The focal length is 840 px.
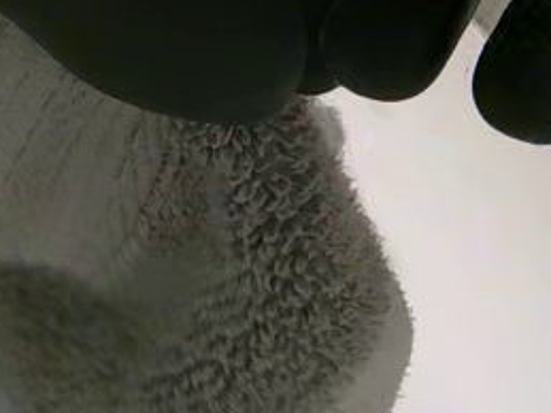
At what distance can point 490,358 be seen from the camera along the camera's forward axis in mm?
362

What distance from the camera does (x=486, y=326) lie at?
37.7cm

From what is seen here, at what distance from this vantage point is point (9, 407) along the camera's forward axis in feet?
0.67

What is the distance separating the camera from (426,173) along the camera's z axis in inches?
17.24

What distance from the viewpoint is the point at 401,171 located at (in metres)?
0.42

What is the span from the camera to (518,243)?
1.493 ft

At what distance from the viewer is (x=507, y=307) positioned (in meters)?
0.40

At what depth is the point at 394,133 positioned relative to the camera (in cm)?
44.7
